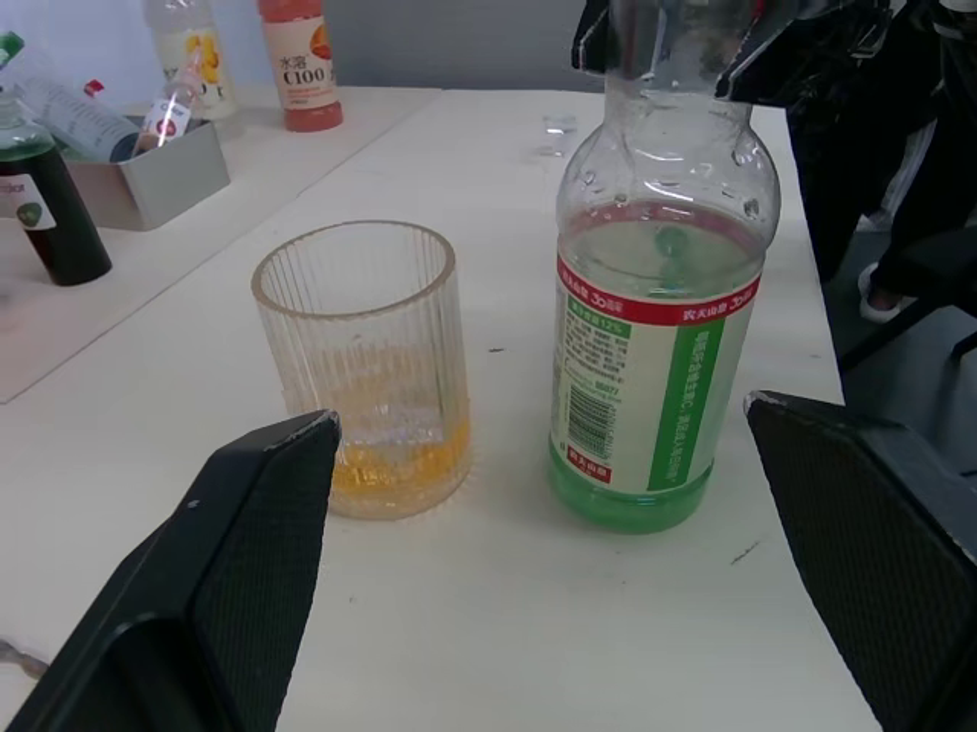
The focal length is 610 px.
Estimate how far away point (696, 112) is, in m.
0.152
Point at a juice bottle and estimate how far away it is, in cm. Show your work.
Location: (299, 52)
Opposite edges: (273, 69), (332, 56)
Apparent span = √((332 − 273)² + (69 − 56)²) = 60 px
True span ≈ 6.0 cm
Distance from the camera = focal length × true span / apparent span = 610 × 6.0 / 60 = 61.0 cm
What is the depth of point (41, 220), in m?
0.369
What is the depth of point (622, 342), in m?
0.180
